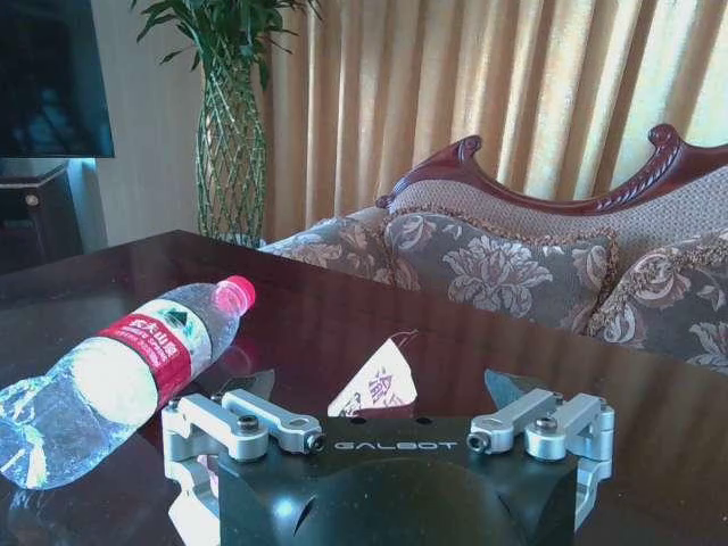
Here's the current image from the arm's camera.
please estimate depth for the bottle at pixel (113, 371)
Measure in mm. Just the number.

243

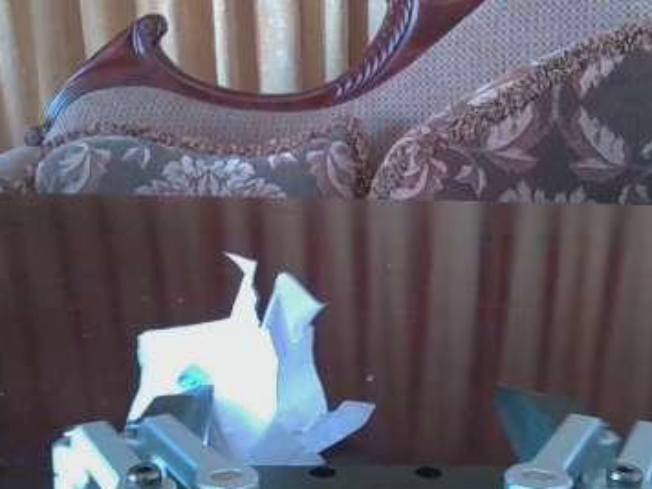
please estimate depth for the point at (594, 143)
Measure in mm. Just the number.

1301

